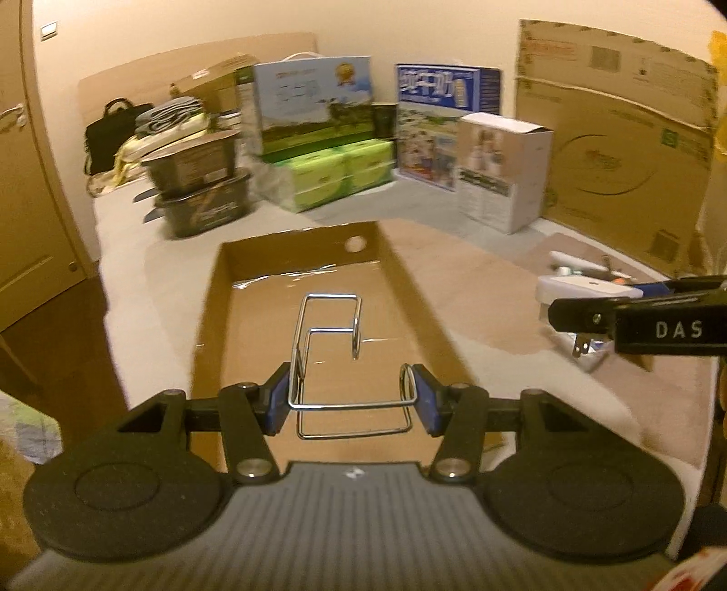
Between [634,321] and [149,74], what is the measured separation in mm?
1779

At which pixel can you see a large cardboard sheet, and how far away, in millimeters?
(613,137), 406 millimeters

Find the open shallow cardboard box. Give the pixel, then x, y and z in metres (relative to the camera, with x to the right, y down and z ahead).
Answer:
[213, 300], at (-0.153, 0.014, 0.347)

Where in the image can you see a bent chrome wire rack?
[329,346]

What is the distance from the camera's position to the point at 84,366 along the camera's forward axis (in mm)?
945

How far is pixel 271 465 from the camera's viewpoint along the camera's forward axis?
0.061m

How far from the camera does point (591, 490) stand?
0.043 meters

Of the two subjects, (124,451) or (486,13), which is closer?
(124,451)

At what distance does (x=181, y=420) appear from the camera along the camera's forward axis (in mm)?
77

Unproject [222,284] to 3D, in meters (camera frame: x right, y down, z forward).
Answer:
(-0.161, -0.004, 0.393)

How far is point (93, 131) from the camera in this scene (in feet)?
3.372

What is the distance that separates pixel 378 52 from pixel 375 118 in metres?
0.988

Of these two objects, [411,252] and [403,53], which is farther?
[403,53]

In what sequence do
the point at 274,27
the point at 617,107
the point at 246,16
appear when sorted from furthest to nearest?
the point at 274,27
the point at 246,16
the point at 617,107

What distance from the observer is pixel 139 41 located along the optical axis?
1.027m

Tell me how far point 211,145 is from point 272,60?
54.02 inches

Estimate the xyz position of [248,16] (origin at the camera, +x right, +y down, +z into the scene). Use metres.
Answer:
(-0.559, -1.429, 1.294)

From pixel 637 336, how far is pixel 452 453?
0.105 metres

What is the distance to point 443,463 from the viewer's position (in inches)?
2.41

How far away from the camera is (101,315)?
1.169 meters
